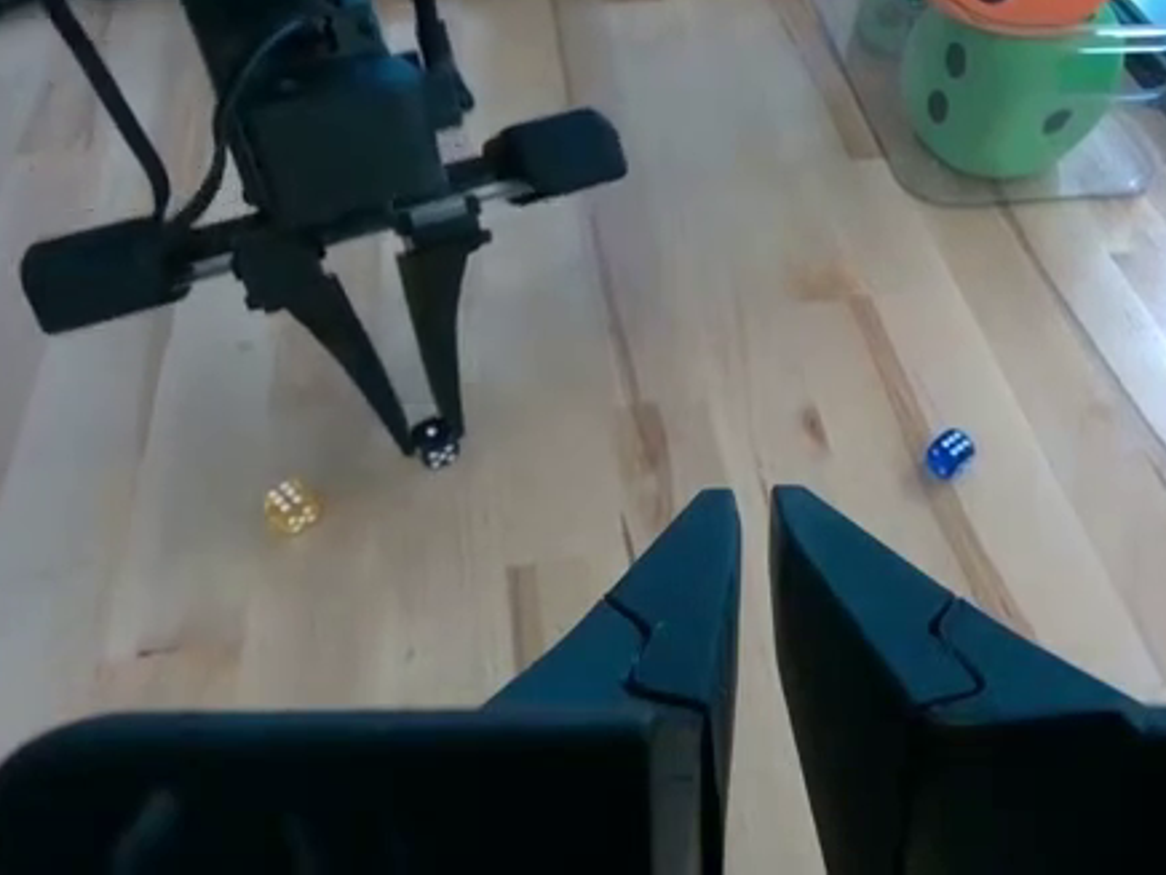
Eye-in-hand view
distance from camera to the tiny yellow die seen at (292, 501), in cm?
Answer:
31.7 centimeters
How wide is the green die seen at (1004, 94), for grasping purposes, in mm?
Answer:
100 millimeters
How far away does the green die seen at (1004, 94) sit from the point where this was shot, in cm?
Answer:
42.2 centimeters
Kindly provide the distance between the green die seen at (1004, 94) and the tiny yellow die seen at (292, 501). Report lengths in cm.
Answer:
36.5 centimeters
